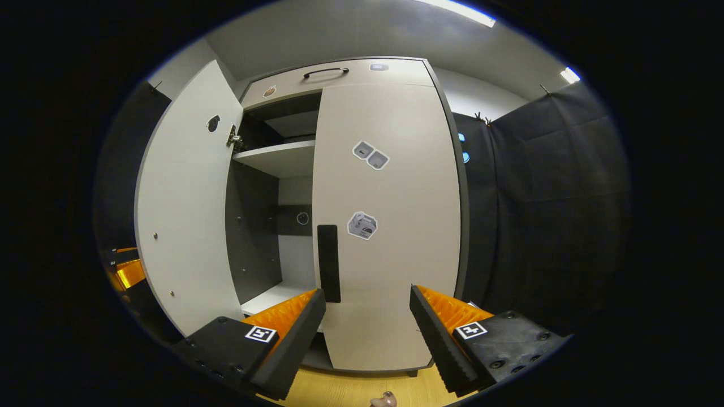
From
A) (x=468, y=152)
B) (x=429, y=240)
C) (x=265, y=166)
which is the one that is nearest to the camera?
(x=429, y=240)

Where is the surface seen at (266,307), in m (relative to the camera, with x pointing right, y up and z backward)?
(-0.251, -0.293, -0.348)

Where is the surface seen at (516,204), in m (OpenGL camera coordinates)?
(0.815, 0.024, -0.699)

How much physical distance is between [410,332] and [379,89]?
54.4cm

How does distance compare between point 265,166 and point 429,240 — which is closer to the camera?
point 429,240

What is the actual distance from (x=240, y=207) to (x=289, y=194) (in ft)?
0.672

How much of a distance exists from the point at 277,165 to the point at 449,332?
517mm

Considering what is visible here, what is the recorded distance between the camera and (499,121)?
75.9cm

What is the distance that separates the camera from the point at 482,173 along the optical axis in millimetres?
816

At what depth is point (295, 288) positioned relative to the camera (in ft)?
1.668

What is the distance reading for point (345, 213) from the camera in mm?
276

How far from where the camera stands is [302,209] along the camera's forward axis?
564 millimetres

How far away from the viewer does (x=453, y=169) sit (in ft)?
0.873

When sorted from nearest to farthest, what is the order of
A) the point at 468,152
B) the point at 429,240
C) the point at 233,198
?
the point at 429,240 → the point at 233,198 → the point at 468,152

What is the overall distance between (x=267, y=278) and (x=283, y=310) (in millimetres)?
477

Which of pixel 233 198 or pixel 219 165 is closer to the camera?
pixel 219 165

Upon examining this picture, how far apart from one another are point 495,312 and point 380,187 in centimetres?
112.3

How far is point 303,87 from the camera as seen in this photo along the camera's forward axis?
0.309 meters

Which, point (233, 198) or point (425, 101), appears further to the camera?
point (233, 198)

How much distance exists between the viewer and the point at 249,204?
42.1cm

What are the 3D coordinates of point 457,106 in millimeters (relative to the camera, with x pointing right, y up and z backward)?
(622, 761, -884)

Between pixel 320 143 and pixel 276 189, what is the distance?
1.191 feet

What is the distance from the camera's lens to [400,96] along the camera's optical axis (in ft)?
0.921
